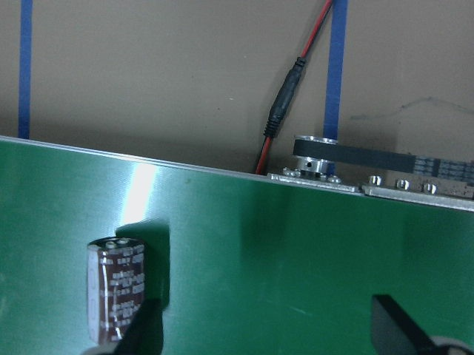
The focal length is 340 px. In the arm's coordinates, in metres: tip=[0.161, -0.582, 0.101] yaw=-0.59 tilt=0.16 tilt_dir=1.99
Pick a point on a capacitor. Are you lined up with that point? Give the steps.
Capacitor: at (115, 259)
Spot straight below the gripper: (268, 282)
Error right in the picture: about -0.080 m
Error up in the picture: about 0.017 m
Picture right, in the arm's axes = (cos(yaw), sin(yaw)) = (cos(-0.59), sin(-0.59)) = (0.831, -0.556)
Picture up, in the arm's axes = (-sin(yaw), cos(yaw)) = (0.556, 0.831)
Move = error right * picture right + error up * picture up = -0.080 * (0.831, -0.556) + 0.017 * (0.556, 0.831) = (-0.057, 0.059) m
Goal = tip + move = (0.161, -0.582) + (-0.057, 0.059) = (0.104, -0.523) m
Distance to move = sqrt((-0.057)^2 + 0.059^2) = 0.082 m
Lined up (within 0.02 m)? 0.082 >= 0.02, so no
